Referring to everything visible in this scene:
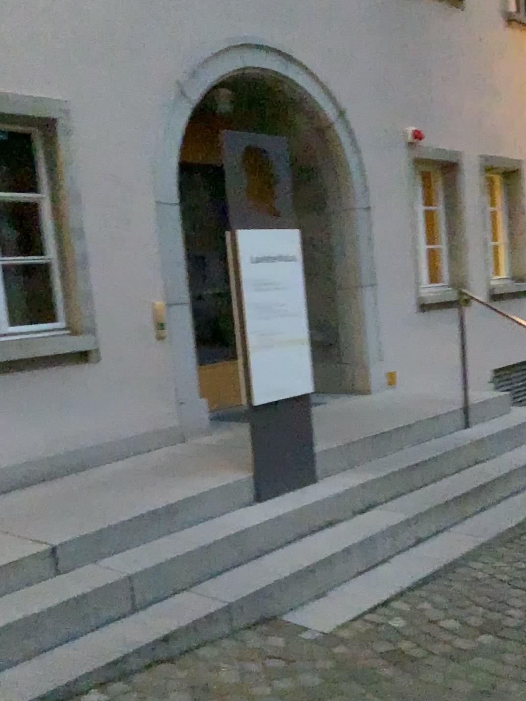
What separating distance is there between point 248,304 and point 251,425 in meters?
0.67

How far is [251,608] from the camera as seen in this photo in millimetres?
3461

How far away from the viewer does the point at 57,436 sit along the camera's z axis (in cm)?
482

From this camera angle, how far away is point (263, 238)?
4322 millimetres

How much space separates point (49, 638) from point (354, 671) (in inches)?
46.5

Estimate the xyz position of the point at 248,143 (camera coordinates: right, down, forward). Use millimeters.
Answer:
(-81, -1127, 4299)

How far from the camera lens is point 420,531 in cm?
441

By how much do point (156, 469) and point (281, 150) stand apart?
1985 mm

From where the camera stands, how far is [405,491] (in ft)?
15.9

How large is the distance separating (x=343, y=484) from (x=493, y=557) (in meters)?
0.90

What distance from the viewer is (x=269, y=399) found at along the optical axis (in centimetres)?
432

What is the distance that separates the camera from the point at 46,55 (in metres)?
4.77

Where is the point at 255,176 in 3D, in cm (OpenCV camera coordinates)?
(-4, -95, 433)

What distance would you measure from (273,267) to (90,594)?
2019 millimetres

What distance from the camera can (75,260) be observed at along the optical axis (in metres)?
4.93

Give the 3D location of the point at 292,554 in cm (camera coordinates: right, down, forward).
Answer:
(15, 102, 387)

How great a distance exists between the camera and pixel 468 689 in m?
2.80
